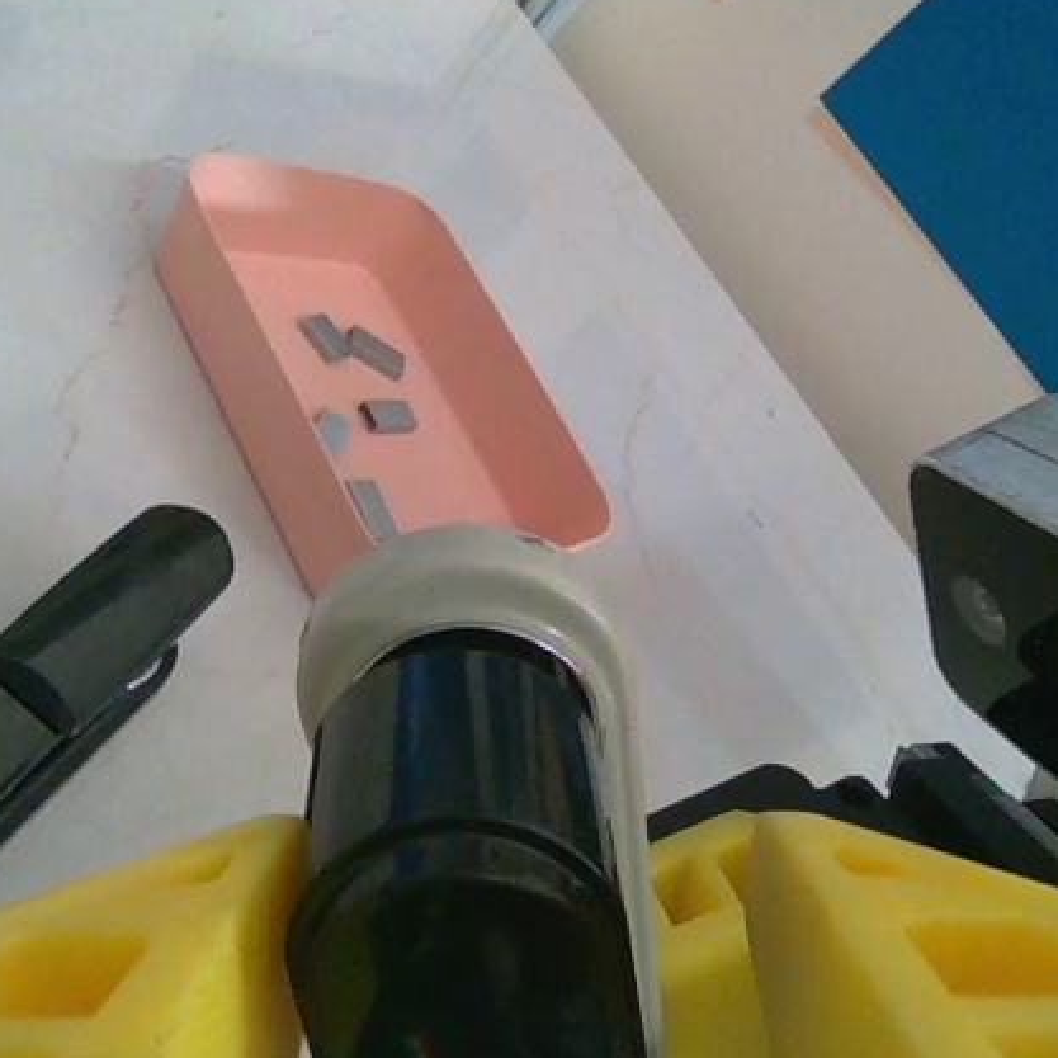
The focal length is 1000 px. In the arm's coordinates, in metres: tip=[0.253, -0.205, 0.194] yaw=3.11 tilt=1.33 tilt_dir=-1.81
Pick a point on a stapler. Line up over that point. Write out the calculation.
Stapler: pixel (465, 777)
Spot straight below the gripper: (533, 864)
Offset right in the picture ≈ -0.016 m
Offset up in the picture ≈ -0.002 m
Picture right, in the arm's axes = (cos(yaw), sin(yaw)) = (cos(3.11), sin(3.11)) = (-1.000, 0.032)
Picture up, in the arm's axes = (-sin(yaw), cos(yaw)) = (-0.032, -1.000)
Move = offset right · picture right + offset up · picture up = -0.016 · (-1.000, 0.032) + (-0.002) · (-0.032, -1.000) = (0.016, 0.001) m
New position = tip + move = (0.253, -0.205) + (0.016, 0.001) = (0.269, -0.204) m
Distance to move = √(0.016² + 0.001²) = 0.016 m
Lined up before moving (within 0.02 m)? 0.016 < 0.02, so yes
